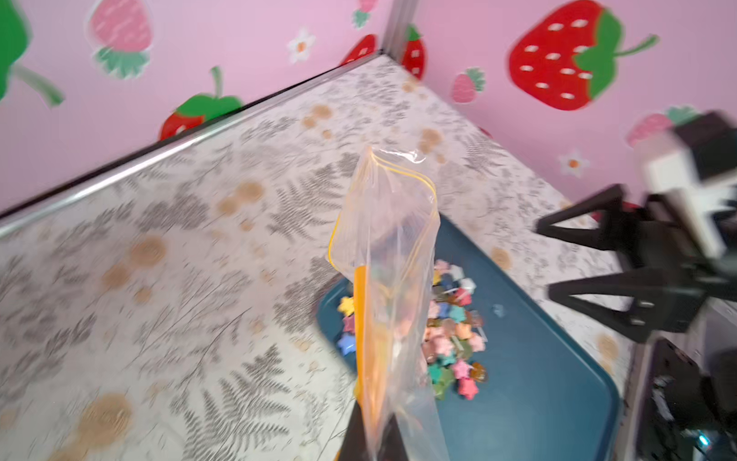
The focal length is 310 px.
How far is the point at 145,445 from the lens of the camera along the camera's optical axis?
299mm

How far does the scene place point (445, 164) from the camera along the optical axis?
1.900 ft

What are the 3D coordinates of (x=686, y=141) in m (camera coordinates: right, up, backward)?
(0.198, 0.052, -0.184)

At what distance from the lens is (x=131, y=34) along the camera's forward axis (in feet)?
1.155

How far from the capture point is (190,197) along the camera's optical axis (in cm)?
43.8

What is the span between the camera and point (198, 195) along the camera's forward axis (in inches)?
17.43

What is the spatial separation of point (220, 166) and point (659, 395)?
717 mm

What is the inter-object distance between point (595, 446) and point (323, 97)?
0.669 metres

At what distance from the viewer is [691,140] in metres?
0.182

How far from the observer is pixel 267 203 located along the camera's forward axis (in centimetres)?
45.7

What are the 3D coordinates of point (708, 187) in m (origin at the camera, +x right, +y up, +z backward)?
(0.204, 0.024, -0.177)

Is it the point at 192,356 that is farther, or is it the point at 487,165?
the point at 487,165

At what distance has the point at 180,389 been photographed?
326 mm

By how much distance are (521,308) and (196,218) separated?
48.5 centimetres

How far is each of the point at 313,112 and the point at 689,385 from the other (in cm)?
70.2

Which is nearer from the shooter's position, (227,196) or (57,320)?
(57,320)

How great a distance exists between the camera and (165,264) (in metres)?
0.386

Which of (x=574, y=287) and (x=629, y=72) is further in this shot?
(x=629, y=72)

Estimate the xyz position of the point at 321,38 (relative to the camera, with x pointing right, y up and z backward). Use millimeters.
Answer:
(-91, 348, -595)

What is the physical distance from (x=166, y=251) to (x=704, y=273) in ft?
1.728

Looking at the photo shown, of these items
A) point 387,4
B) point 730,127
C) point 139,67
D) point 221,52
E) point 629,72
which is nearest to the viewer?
point 730,127

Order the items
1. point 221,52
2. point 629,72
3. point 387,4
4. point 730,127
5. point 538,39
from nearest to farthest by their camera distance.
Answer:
1. point 730,127
2. point 221,52
3. point 629,72
4. point 538,39
5. point 387,4

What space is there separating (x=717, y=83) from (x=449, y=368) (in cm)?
56.5
